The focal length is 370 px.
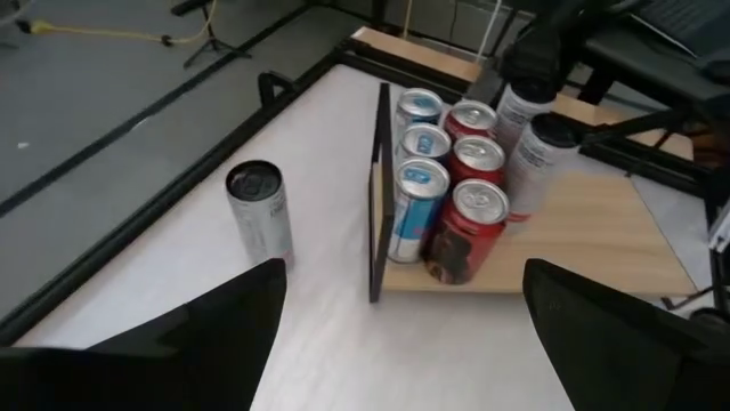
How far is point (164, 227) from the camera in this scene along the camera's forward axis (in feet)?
1.627

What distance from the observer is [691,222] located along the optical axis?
58.2cm

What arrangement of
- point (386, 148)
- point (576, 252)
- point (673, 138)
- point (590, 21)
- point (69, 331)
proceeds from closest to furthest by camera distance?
point (386, 148) → point (69, 331) → point (576, 252) → point (673, 138) → point (590, 21)

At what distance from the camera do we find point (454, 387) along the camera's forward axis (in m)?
0.402

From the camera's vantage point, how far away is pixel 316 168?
58.7 centimetres

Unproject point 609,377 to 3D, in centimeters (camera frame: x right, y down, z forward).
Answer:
(4.8, 3.4, 7.3)

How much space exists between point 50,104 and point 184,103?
647 mm

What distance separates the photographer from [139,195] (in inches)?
61.05

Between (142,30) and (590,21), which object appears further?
(142,30)

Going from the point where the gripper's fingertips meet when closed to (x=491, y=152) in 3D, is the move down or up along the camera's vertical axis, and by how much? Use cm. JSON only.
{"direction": "up", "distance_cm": 7.9}

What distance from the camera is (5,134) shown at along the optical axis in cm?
170.7

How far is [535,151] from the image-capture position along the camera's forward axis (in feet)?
1.225

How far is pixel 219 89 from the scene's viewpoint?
2037 millimetres

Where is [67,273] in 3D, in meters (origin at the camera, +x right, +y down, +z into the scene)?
(-0.354, 0.076, 0.430)

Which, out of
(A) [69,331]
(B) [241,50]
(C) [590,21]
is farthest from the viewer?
(B) [241,50]

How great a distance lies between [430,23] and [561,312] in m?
2.640

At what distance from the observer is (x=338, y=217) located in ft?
1.743

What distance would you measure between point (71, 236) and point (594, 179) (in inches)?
67.91

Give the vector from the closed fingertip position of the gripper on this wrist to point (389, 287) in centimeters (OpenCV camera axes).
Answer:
(1.4, 7.1, 31.5)

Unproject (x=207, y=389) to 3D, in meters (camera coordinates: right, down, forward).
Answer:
(-0.029, 0.033, 0.066)

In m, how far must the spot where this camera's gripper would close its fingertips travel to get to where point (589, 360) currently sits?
0.050

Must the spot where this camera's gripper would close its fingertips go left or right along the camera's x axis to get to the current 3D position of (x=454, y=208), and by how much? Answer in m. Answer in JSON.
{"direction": "right", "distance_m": 0.071}

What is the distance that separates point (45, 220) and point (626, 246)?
74.13 inches

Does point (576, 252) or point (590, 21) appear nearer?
point (576, 252)

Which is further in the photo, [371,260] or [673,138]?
[673,138]

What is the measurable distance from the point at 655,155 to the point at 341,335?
0.635 m

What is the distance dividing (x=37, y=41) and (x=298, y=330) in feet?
9.265
